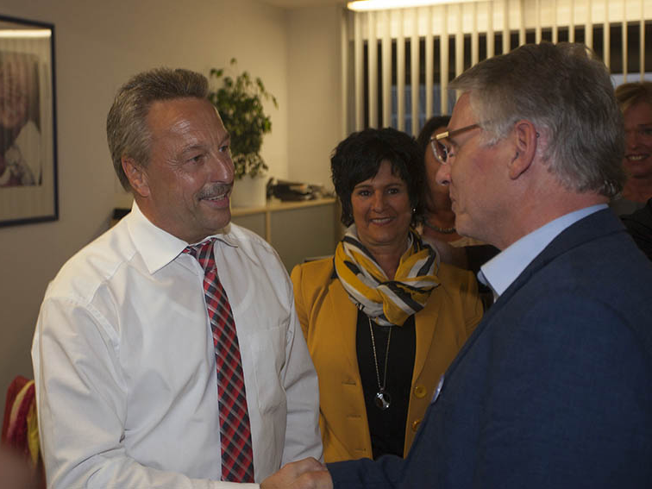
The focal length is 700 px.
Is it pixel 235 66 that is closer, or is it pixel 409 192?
pixel 409 192

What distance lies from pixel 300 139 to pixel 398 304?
4.42 meters

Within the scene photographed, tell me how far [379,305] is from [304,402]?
518mm

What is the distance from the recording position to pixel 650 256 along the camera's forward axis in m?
2.31

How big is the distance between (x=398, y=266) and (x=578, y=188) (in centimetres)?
134

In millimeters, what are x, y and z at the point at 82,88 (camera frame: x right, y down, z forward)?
(-1427, -914, 4091)

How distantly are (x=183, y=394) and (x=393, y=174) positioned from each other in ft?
4.00

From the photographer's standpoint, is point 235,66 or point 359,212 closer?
point 359,212

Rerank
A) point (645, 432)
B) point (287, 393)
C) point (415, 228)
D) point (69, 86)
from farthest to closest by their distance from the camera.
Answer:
point (69, 86) > point (415, 228) > point (287, 393) > point (645, 432)

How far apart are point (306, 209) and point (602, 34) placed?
107 inches

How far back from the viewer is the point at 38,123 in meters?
3.80

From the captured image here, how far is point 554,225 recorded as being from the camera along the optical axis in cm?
121

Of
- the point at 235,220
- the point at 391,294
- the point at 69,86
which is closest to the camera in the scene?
the point at 391,294

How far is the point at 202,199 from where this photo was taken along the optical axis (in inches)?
66.3

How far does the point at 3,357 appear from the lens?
12.2ft

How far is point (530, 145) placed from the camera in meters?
1.21

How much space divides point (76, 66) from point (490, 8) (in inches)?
131

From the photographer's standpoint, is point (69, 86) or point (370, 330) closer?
point (370, 330)

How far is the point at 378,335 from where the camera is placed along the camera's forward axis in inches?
92.4

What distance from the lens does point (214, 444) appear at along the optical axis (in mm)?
1586

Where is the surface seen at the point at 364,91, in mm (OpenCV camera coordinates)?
(345, -1371, 6264)

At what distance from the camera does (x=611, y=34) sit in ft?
18.0

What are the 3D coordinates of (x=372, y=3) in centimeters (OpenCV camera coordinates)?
(27, -139, 402)
